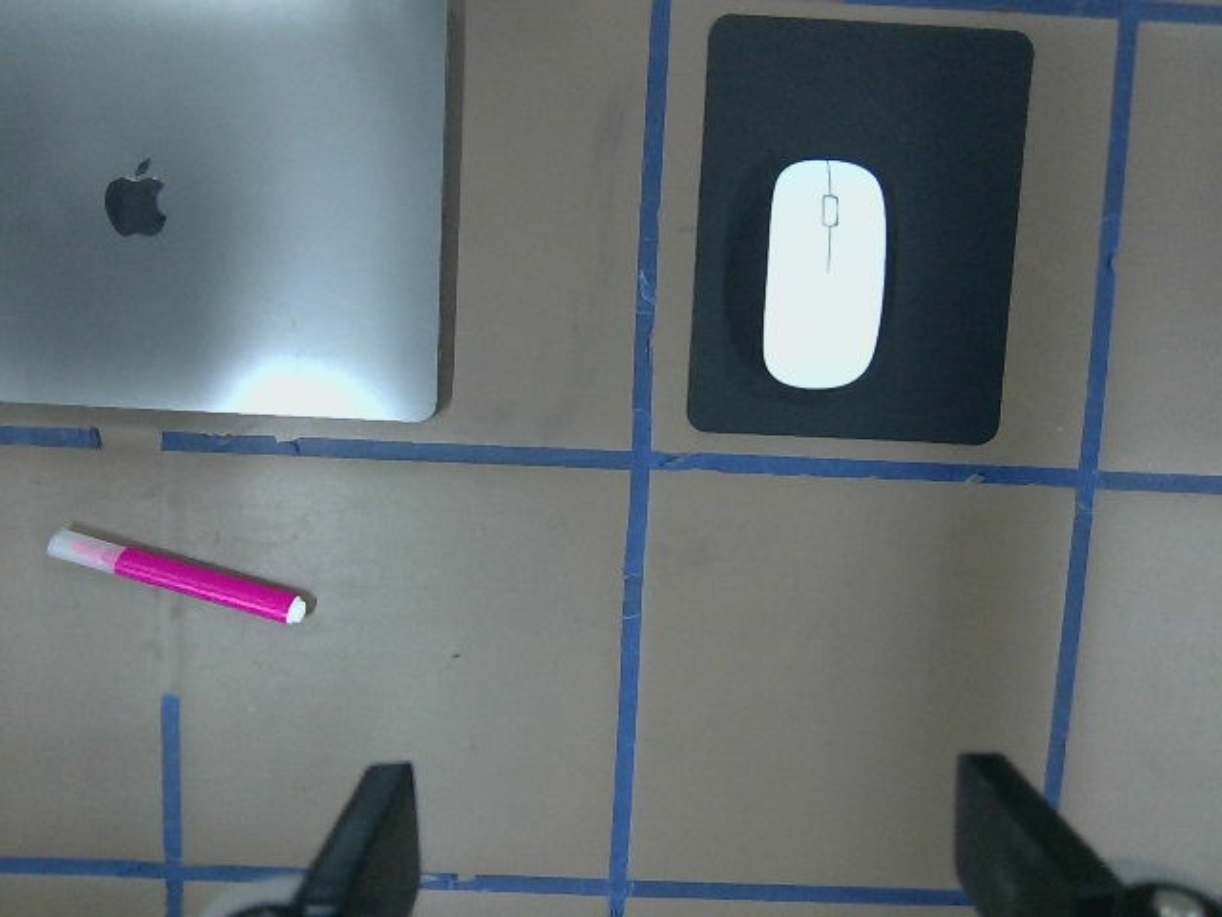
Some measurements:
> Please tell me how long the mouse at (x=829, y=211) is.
11cm
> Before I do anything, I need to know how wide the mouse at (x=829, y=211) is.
6cm
